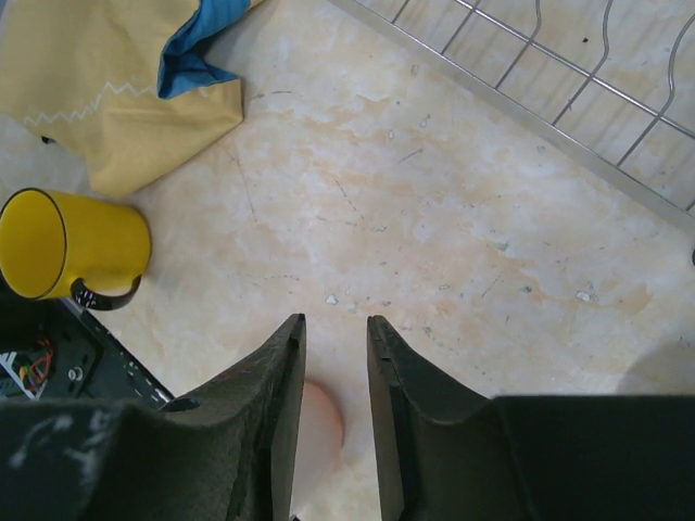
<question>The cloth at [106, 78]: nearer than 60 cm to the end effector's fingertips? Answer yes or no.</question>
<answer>yes</answer>
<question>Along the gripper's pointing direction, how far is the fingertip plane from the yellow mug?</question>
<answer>Looking down the gripper's axis, the fingertips are behind the yellow mug by 13.4 cm.</answer>
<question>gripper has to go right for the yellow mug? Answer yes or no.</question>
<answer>no</answer>
